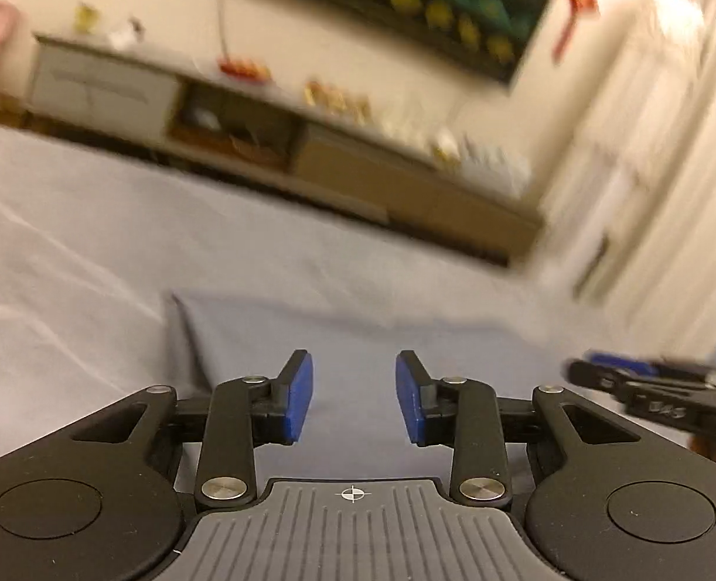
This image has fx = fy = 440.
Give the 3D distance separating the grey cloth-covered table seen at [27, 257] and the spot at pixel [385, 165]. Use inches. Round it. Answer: ~58 inches
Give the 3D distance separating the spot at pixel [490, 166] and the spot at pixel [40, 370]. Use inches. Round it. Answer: ~82 inches
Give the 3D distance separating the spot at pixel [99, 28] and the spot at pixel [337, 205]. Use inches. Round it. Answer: ~50 inches
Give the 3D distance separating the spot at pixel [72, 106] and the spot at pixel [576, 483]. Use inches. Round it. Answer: ~67 inches
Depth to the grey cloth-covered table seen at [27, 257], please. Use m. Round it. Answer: ~0.28 meters
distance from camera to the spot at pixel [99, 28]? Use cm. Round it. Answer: ~134 centimeters
